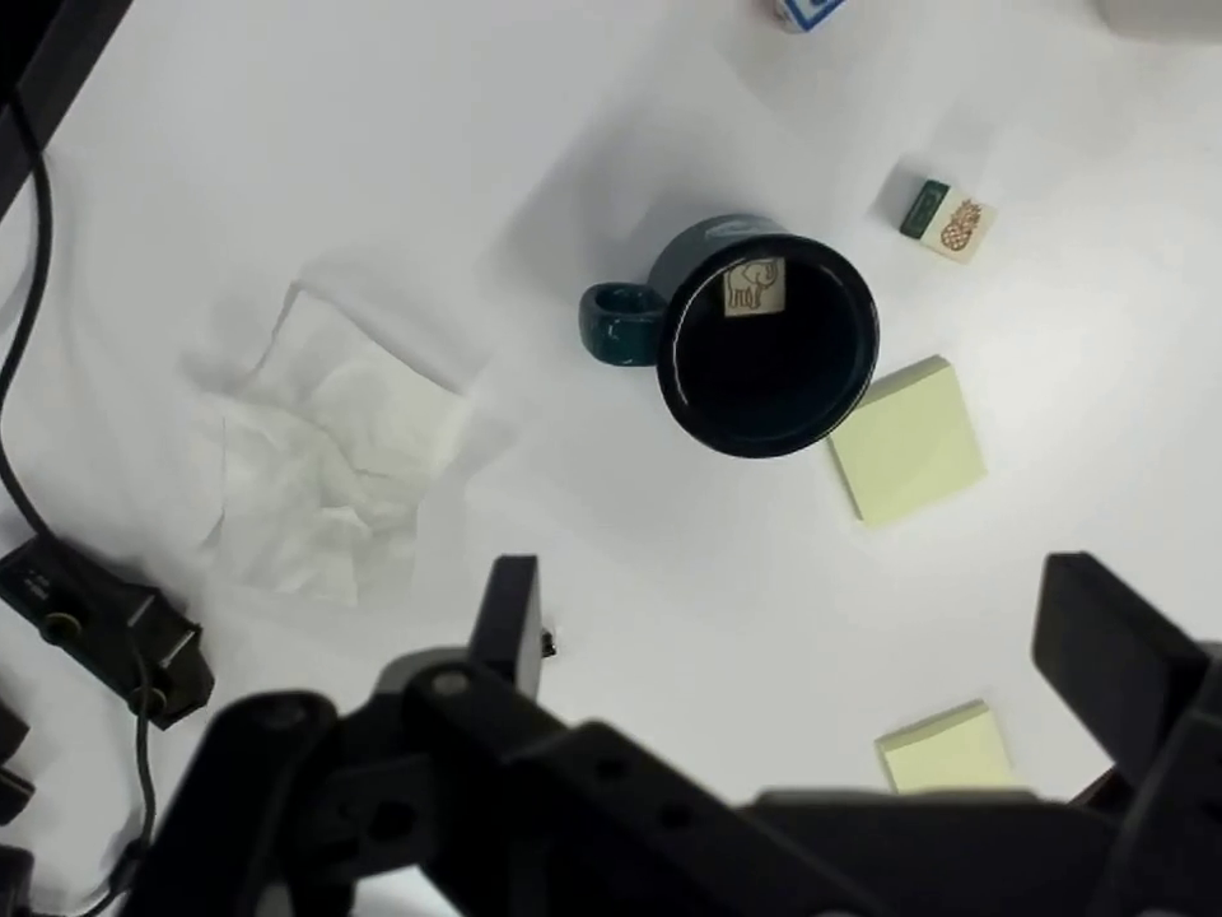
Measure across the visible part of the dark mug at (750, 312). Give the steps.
Actual size ≈ 9.5 cm
Edges: (671, 411), (809, 240)
Apparent size = sqrt((809 - 671)^2 + (411 - 240)^2) = 220 px
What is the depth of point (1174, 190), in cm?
50.4
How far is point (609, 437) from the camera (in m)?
0.536
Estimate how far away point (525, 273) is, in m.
0.490
